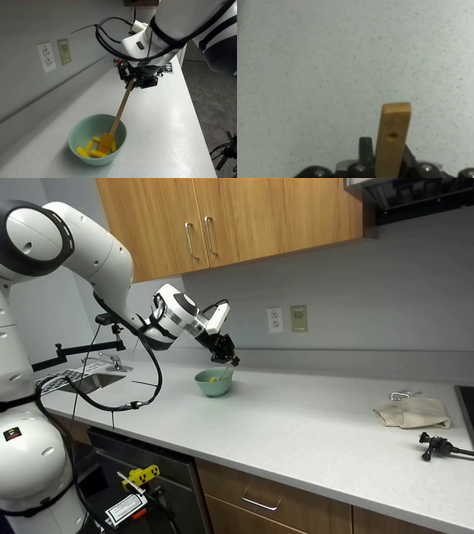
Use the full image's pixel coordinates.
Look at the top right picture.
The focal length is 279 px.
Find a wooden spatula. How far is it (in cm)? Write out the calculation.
Location: (390, 153)
Opposite edges: (376, 147), (403, 152)
Size in the image = √((403 − 376)² + (152 − 147)²) = 27 px
Real size ≈ 1.3 cm
Depth = focal length × real size / size in the image = 279 × 1.3 / 27 = 13.4 cm
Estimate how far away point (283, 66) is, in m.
0.39
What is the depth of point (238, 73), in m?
0.42
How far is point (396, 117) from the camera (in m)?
0.12
